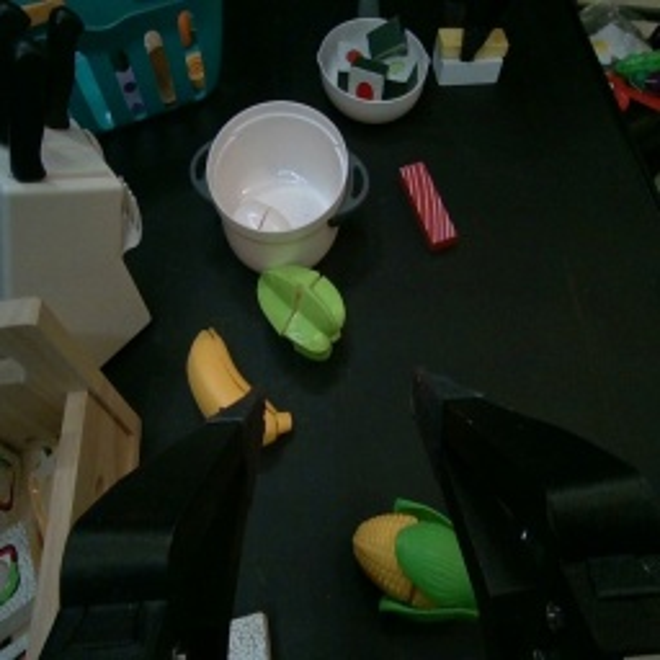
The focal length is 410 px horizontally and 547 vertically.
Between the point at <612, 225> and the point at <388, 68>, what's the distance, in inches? 9.9 in
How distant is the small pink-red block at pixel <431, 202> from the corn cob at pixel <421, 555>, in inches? 9.6 in
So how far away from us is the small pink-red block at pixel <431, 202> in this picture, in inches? 15.0 in
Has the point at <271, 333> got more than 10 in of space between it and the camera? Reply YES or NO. YES
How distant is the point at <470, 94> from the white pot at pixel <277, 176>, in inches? 9.4 in
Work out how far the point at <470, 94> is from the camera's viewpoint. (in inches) 18.0 in
